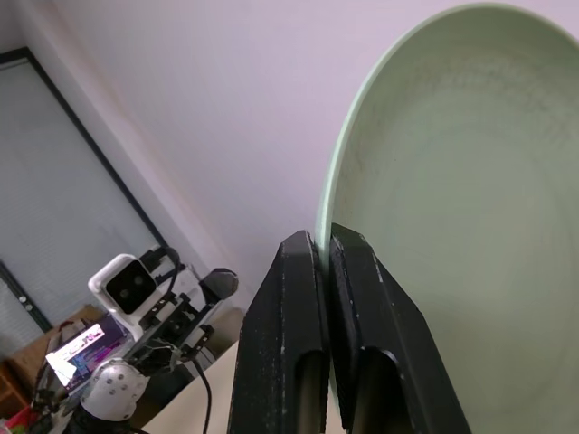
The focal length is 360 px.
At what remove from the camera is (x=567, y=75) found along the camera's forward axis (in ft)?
0.470

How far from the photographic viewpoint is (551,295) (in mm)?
147

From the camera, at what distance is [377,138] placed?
0.383 feet

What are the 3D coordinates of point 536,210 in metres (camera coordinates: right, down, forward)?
(0.110, -0.003, 0.153)

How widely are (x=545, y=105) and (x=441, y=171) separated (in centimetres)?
6.0

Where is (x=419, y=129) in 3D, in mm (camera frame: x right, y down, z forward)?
(50, -32, 129)

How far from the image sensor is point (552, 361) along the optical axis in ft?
0.459

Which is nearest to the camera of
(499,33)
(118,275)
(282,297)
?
(282,297)

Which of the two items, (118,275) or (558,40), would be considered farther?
(118,275)

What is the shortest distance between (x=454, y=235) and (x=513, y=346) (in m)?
0.050

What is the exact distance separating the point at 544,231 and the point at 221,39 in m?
0.921

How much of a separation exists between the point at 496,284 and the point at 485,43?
3.59 inches

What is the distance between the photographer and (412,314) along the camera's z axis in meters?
0.065

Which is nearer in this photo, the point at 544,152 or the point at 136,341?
the point at 544,152

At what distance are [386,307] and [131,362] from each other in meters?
0.299

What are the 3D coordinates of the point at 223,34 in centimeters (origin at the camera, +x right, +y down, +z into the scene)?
(-14.8, -45.4, 88.7)

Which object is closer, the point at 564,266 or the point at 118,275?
the point at 564,266

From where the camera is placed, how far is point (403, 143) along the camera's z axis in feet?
0.413

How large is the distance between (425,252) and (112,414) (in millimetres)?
373

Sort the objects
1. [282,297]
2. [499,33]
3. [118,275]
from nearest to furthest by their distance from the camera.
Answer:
[282,297] → [499,33] → [118,275]

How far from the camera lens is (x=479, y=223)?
0.462 ft

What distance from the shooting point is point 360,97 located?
0.092 metres

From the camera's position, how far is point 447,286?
0.128 m
